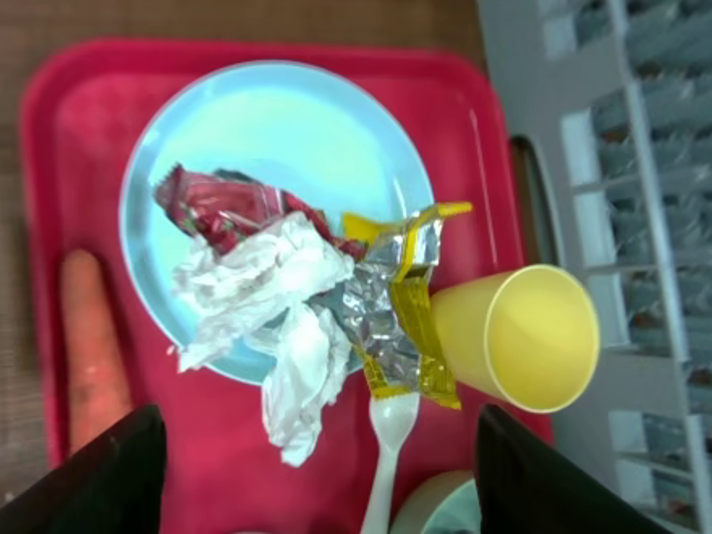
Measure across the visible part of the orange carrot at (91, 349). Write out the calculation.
Real size ≈ 2.3 cm
Opposite edges: (67, 351), (117, 348)
Apparent size = √((117 − 67)² + (351 − 348)²) = 50 px
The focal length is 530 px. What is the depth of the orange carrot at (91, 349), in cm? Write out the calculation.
Depth = focal length × real size / apparent size = 530 × 2.3 / 50 = 24.4 cm
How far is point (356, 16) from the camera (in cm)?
35.1
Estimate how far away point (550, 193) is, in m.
0.345
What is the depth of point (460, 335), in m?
0.280
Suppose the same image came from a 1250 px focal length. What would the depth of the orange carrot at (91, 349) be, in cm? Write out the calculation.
Depth = focal length × real size / apparent size = 1250 × 2.3 / 50 = 57.5 cm
